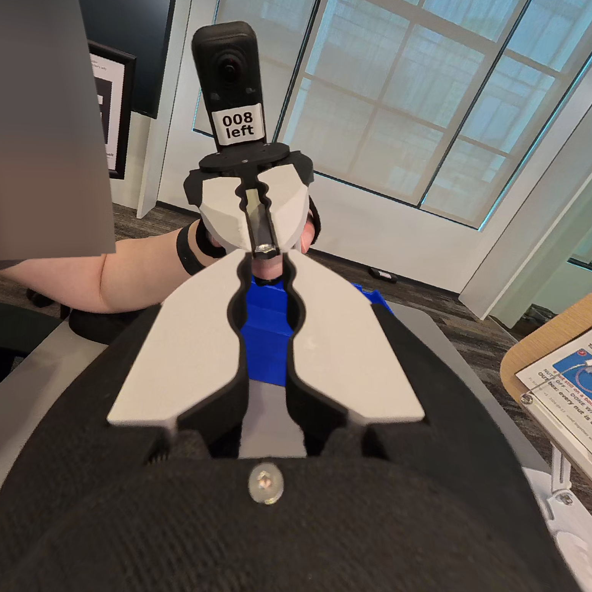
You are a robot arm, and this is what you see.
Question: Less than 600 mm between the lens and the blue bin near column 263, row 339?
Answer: Yes

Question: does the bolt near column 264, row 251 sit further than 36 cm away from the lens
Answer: No

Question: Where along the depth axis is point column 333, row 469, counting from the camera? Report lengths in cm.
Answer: That's 5.6 cm.

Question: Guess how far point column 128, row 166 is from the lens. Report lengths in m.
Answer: Close to 2.350 m.

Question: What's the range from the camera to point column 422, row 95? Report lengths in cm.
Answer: Depth: 260.4 cm.

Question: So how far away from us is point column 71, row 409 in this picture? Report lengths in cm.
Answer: Its depth is about 6.4 cm.

